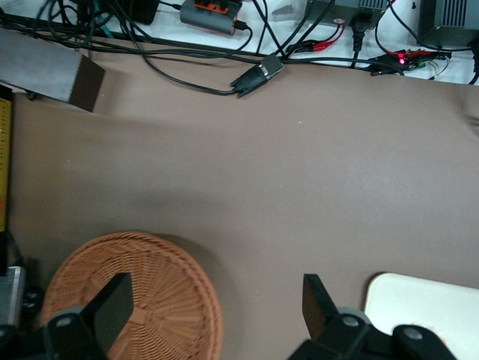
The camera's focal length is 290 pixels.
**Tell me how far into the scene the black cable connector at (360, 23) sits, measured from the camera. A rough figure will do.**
It's about 18 inches away.

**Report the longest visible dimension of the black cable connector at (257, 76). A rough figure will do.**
I'd guess 4 inches.

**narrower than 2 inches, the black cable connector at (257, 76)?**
Yes.

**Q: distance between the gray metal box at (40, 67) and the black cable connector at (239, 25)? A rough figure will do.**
Somewhere around 13 inches.

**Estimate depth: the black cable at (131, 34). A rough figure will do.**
20 inches from the camera.

